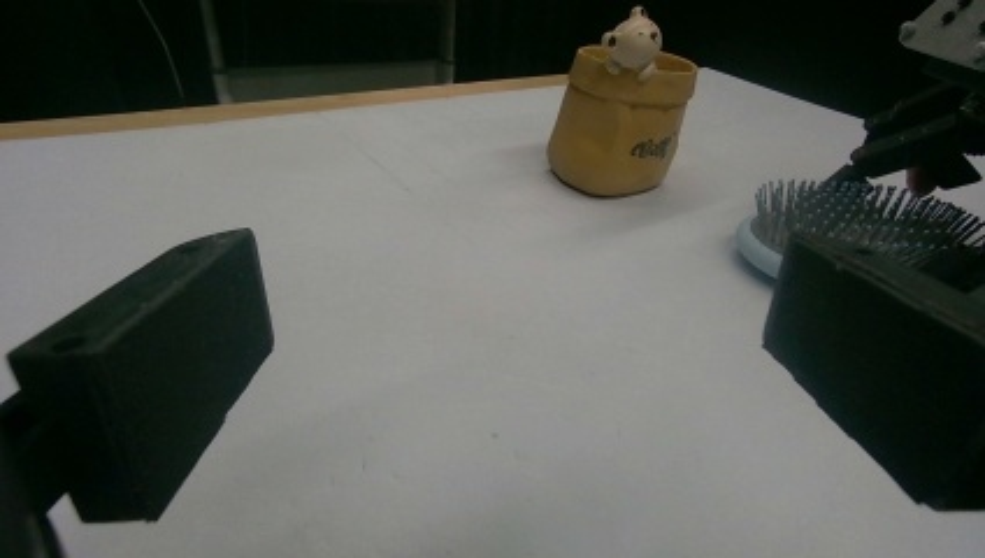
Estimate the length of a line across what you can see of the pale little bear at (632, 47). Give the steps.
Real size ≈ 3.3 cm
Endpoints: (617, 29), (655, 73)
Size in the image = sqrt((655 - 617)^2 + (73 - 29)^2) = 58 px
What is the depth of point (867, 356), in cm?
6.6
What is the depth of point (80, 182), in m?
0.268
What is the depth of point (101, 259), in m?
0.217
